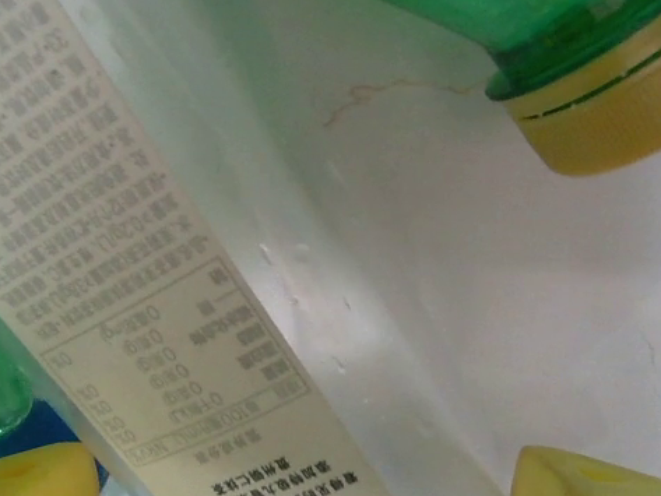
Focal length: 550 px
Give the depth of the cream label seen at <133, 289> relative to the camera.
69 millimeters.
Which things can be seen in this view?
a printed label on clear plastic, green plastic with a yellow cap, yellow gripper tips
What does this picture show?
A close-up from a gripper with yellow tips shows a pale printed label on clear plastic beside a green bottle neck with a yellow cap, over a whitish surface.
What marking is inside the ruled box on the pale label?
a nutrition table
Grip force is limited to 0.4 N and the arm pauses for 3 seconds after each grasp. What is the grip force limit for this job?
The grip force limit is 0.4 N.
